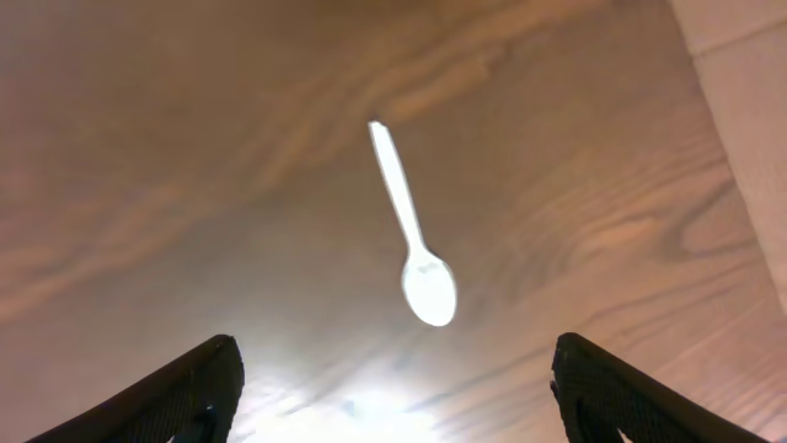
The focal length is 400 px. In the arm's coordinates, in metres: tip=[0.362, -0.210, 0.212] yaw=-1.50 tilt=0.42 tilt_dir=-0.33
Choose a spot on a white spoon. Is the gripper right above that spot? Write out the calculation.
White spoon: pixel (427, 277)
Where the gripper would land: (342, 252)
Offset right in the picture ~ 0.070 m
Offset up in the picture ~ -0.022 m
Picture right, in the arm's axes = (cos(yaw), sin(yaw)) = (cos(-1.50), sin(-1.50)) = (0.071, -0.997)
Picture up, in the arm's axes = (-sin(yaw), cos(yaw)) = (0.997, 0.071)
Move = offset right * picture right + offset up * picture up = 0.070 * (0.071, -0.997) + (-0.022) * (0.997, 0.071) = (-0.017, -0.071) m
New position = tip + move = (0.362, -0.210) + (-0.017, -0.071) = (0.345, -0.281) m
Length of the move = sqrt((-0.017)**2 + (-0.071)**2) = 0.073 m
Lined up (within 0.02 m)? 0.073 >= 0.02, so no
